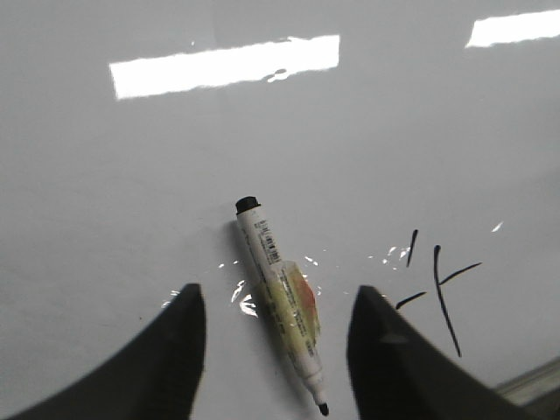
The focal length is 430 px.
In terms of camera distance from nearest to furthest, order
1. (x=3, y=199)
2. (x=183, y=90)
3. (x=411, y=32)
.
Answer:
(x=3, y=199)
(x=183, y=90)
(x=411, y=32)

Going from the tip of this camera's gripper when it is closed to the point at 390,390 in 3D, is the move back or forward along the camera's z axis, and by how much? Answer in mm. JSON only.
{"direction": "back", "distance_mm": 38}

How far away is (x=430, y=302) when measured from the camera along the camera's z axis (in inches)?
11.12

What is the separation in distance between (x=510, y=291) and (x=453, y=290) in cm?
4.5

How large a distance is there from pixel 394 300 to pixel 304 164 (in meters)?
0.10

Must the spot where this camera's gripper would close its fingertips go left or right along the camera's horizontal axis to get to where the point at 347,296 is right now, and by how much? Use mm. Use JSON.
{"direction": "right", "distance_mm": 42}

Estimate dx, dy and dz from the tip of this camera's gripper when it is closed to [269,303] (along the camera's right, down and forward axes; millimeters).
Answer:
(-6, 30, 129)

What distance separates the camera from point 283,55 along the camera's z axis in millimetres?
294

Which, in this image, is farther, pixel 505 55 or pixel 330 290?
pixel 505 55

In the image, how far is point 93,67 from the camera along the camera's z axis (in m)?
0.26

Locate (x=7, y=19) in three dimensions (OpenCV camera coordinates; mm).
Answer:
(-154, -97, 245)

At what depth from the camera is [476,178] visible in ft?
1.02

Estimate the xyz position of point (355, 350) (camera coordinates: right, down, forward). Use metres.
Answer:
(0.018, 0.038, 0.103)

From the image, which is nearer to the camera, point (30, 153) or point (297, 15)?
point (30, 153)

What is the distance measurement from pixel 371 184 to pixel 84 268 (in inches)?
7.16

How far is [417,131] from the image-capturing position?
1.008 ft

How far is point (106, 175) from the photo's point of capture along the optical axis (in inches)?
9.77

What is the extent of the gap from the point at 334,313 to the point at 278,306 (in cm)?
4.3

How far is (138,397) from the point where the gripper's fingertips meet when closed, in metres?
0.06

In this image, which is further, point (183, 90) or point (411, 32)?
point (411, 32)

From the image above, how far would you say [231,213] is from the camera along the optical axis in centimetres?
26.6

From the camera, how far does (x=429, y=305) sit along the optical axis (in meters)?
0.28

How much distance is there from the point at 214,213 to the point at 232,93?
80 millimetres

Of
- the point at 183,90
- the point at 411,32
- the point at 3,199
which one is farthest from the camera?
the point at 411,32

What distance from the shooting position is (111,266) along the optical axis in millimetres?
239

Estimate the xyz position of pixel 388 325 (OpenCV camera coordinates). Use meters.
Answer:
(0.022, 0.028, 0.090)

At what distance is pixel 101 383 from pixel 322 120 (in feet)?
0.80
